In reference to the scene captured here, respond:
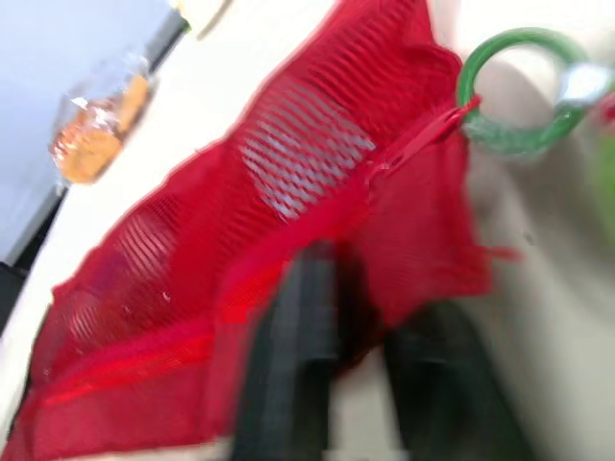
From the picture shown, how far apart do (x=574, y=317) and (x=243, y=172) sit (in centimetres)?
11.9

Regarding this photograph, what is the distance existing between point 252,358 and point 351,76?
0.360 ft

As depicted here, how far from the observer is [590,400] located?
0.084m

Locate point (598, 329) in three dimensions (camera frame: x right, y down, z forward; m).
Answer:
(0.069, 0.024, 0.089)

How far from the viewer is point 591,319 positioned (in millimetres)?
90

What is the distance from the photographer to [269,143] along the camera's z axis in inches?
5.74

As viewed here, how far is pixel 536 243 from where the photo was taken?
0.341 ft

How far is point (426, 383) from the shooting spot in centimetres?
6.2

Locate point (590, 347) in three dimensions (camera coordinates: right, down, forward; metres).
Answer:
(0.067, 0.028, 0.088)

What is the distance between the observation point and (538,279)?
0.331ft

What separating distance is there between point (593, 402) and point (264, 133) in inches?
5.09

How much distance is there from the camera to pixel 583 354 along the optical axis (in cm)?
8.9

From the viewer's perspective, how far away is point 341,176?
0.133 metres

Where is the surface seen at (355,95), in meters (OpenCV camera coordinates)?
(0.017, -0.049, 0.136)

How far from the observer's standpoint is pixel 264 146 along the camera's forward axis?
147mm

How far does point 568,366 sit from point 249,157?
122 millimetres

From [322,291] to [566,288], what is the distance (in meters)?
0.071
